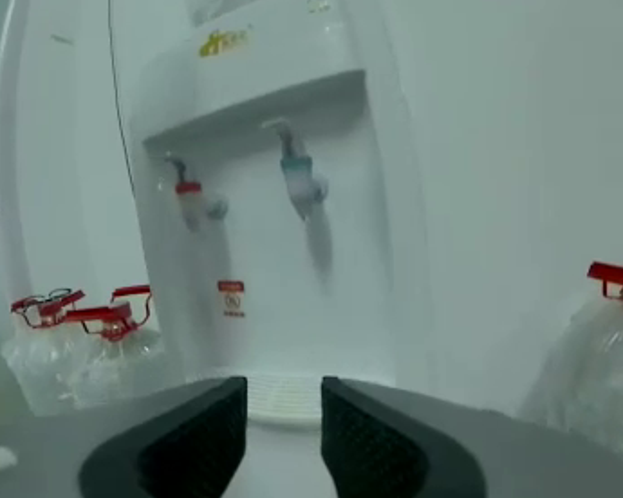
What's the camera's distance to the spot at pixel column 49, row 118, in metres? That's 0.603 m.
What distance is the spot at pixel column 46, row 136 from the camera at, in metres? About 0.598 m.
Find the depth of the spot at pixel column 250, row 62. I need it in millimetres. 220 mm.
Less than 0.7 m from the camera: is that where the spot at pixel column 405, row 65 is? Yes
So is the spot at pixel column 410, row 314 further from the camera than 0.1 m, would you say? Yes
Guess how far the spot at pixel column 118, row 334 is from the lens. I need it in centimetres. 42.3 cm.
